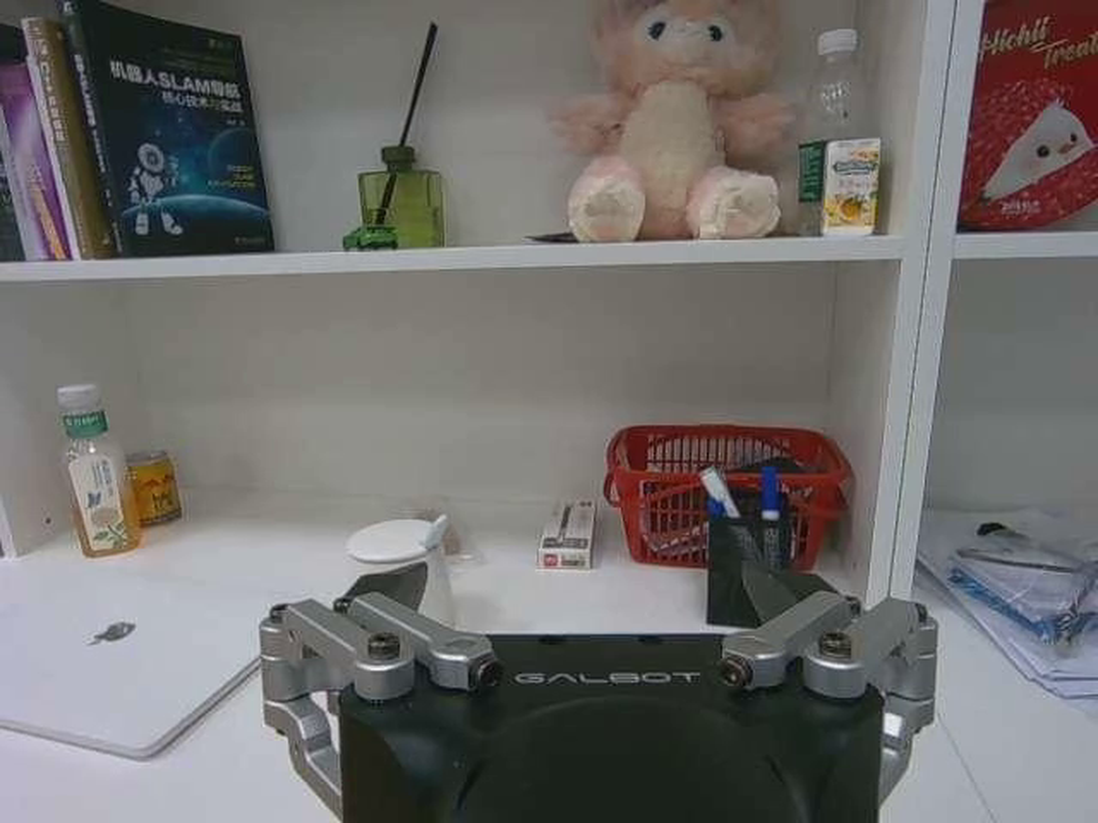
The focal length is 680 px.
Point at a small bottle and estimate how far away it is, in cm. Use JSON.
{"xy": [105, 506], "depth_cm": 78.5}
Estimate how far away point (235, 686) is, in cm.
54.9
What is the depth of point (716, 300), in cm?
80.6
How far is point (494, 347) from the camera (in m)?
0.87
